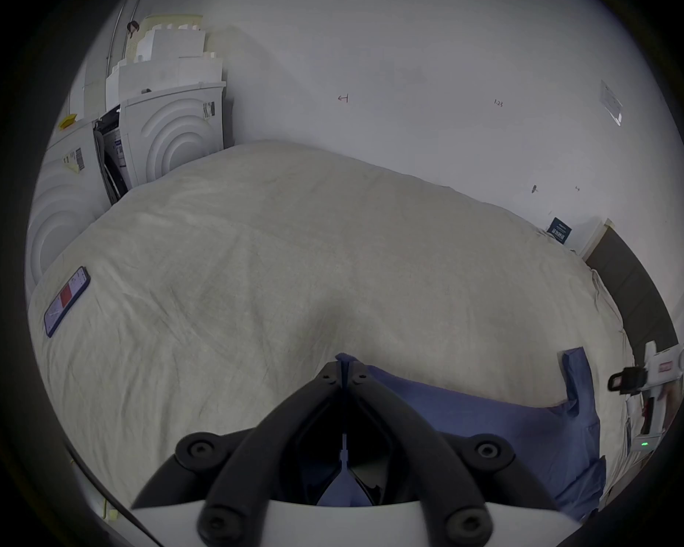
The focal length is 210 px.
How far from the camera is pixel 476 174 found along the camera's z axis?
73.7cm

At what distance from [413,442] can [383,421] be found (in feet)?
0.050

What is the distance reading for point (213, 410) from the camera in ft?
0.502

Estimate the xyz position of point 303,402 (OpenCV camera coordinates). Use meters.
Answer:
(-0.015, 0.051, 0.072)

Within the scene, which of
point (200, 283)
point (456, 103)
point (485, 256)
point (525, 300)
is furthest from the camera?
point (456, 103)

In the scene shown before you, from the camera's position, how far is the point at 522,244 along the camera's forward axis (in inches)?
20.88

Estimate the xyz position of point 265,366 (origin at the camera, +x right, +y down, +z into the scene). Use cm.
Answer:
(-8.1, 9.9, 19.8)

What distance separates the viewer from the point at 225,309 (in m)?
0.234

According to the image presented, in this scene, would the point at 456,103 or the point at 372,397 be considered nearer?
the point at 372,397

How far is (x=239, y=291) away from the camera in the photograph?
0.839ft

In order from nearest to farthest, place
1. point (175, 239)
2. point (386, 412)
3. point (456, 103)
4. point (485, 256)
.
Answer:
point (386, 412), point (175, 239), point (485, 256), point (456, 103)

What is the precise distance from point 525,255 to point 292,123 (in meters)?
1.105

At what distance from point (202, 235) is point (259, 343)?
23.5 cm

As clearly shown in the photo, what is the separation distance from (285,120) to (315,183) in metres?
0.623

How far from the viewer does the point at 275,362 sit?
0.204 m

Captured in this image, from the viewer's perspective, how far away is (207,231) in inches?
12.78

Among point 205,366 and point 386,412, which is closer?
point 386,412

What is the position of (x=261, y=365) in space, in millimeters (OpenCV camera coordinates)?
(-86, 98, 198)

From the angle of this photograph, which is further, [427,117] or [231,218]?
[427,117]

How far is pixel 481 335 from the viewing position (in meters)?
0.265

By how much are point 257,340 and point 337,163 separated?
27.23 inches

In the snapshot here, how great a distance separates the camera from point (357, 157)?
0.866 metres

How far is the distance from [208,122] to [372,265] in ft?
3.347
